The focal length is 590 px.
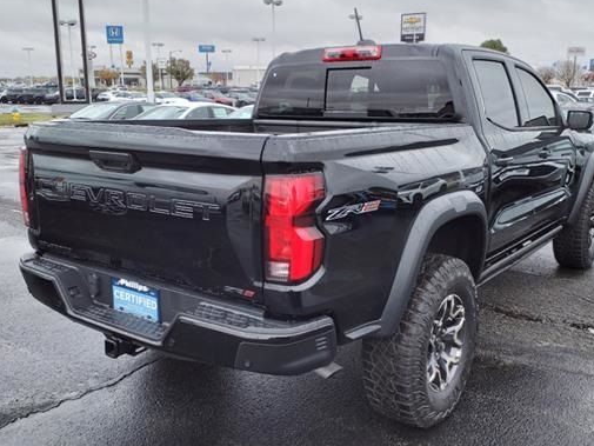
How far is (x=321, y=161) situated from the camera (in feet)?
7.76

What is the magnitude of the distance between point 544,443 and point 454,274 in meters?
0.96

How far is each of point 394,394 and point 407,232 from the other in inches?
32.1

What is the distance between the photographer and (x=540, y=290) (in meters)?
5.35

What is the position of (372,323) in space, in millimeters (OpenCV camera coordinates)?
(341, 453, 2690)

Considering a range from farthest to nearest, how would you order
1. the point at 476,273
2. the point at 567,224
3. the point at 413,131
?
the point at 567,224, the point at 476,273, the point at 413,131

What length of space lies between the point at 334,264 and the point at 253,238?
35 cm

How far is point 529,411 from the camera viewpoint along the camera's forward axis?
3.33 metres

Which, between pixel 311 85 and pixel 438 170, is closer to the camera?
pixel 438 170

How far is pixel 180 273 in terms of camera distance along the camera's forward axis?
2.65 metres

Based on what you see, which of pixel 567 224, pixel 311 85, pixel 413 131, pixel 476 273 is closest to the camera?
pixel 413 131

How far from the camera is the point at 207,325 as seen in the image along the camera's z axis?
2.44 metres

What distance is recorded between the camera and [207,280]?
8.41ft

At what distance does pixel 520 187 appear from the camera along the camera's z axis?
4064 mm

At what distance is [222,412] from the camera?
11.0 feet

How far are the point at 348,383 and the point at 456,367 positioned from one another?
72 centimetres

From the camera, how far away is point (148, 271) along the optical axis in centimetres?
278

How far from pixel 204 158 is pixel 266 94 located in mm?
2369

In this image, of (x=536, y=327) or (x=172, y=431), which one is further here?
(x=536, y=327)

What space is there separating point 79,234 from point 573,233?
4.48 meters

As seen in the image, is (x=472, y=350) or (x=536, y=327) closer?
(x=472, y=350)

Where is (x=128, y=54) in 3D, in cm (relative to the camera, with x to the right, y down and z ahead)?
(-1970, -1971, 6877)

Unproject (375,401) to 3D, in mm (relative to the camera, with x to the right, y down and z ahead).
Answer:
(401, 910, 3028)
